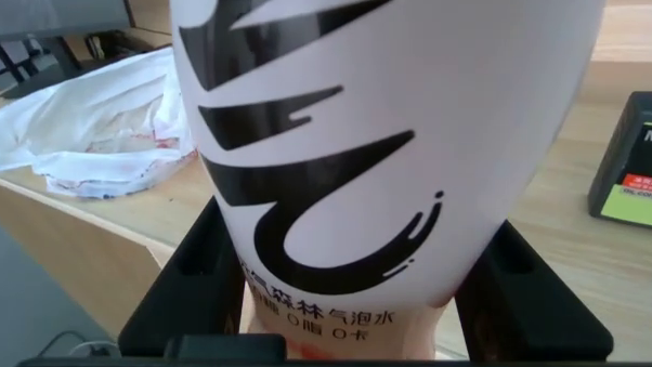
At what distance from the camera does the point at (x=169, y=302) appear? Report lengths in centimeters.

7.4 centimeters

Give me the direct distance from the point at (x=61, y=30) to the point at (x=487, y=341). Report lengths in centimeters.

88.0 centimeters

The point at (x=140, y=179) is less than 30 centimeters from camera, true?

no

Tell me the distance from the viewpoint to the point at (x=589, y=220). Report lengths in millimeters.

307 millimeters

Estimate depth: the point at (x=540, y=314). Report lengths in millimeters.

73 millimeters

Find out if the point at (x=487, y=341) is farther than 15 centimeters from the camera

no

